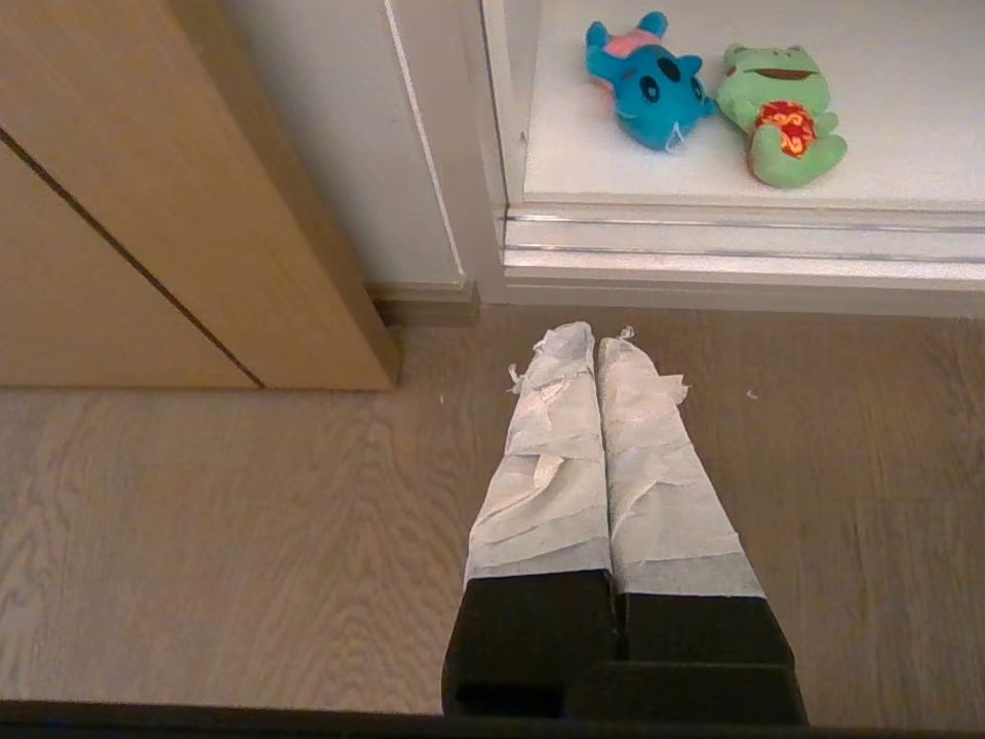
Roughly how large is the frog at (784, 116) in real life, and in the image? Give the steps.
Physical span: about 17.7 cm
Edge pixels: (748, 47), (816, 177)
Span in the image = sqrt((816 - 748)^2 + (177 - 47)^2) = 147 px
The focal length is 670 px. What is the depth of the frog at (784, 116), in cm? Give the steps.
Depth = focal length * physical span / span in the image = 670 * 17.7 / 147 = 80.7 cm
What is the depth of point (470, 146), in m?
0.60
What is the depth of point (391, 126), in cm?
56.8
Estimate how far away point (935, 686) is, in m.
0.64
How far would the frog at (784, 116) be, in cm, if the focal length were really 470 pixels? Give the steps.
Depth = focal length * physical span / span in the image = 470 * 17.7 / 147 = 56.6 cm
